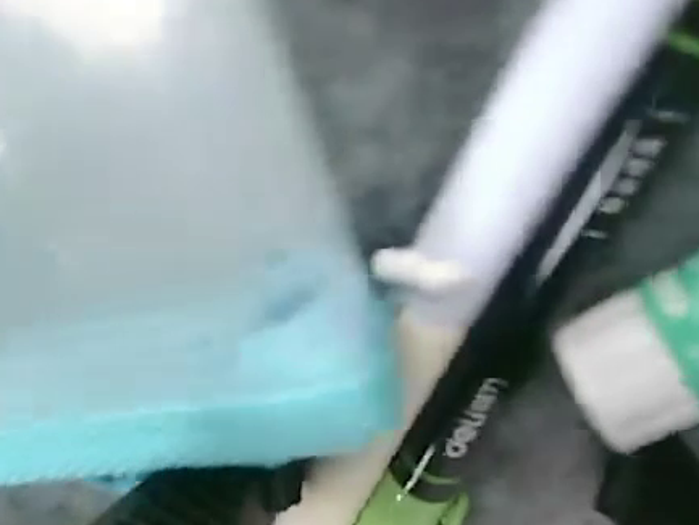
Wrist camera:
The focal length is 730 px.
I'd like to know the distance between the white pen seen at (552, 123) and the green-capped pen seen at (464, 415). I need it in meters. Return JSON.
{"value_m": 0.047}
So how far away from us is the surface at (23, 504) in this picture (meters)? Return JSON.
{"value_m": 0.134}
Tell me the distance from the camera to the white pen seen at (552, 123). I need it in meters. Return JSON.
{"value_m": 0.088}
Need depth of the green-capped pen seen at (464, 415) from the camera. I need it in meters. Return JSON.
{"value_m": 0.111}
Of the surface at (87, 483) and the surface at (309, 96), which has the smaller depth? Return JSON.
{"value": "surface at (309, 96)"}
